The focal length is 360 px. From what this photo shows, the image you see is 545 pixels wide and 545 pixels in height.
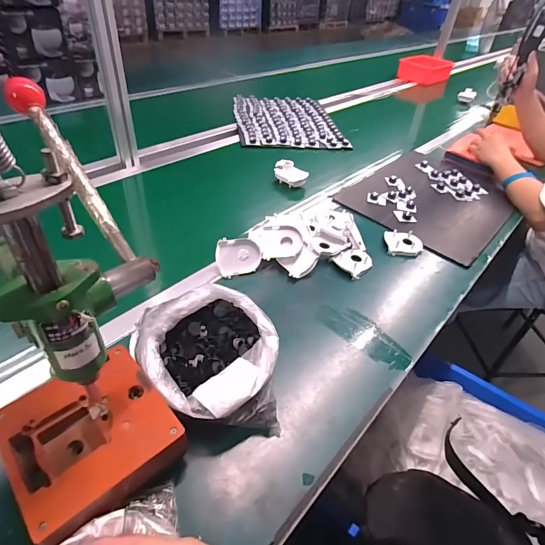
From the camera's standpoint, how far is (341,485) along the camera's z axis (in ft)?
2.061

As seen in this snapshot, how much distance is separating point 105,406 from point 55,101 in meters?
1.127

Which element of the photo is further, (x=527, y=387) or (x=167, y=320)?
(x=527, y=387)

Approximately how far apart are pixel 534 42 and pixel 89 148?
1.396m

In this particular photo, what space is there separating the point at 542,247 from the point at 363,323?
2.398 ft

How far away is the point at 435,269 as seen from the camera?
0.736 m

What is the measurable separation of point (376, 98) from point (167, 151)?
40.20 inches

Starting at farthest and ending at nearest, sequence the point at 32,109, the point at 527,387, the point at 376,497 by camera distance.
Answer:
the point at 527,387
the point at 376,497
the point at 32,109

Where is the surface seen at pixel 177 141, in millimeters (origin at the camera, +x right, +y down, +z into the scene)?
(-279, -383, 1058)

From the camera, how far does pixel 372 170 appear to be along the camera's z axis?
1.020m

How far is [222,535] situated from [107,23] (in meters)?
0.896

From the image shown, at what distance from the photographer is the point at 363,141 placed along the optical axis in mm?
1190

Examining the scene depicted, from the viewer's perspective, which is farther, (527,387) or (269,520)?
(527,387)

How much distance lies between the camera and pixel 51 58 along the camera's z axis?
110.3 centimetres

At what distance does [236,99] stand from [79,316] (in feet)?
4.166

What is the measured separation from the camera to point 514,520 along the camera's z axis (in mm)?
571

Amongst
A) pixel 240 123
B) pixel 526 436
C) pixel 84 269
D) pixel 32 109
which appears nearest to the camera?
pixel 84 269

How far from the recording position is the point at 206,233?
1.112 meters

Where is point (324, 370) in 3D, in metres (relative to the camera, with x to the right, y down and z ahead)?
(0.079, 0.147, 0.541)

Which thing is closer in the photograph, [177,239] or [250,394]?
[250,394]

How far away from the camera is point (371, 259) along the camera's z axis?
741mm

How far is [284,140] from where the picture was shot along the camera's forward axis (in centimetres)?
111.6

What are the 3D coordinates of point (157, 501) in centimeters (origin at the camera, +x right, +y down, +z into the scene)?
(-12.2, 24.3, 38.2)
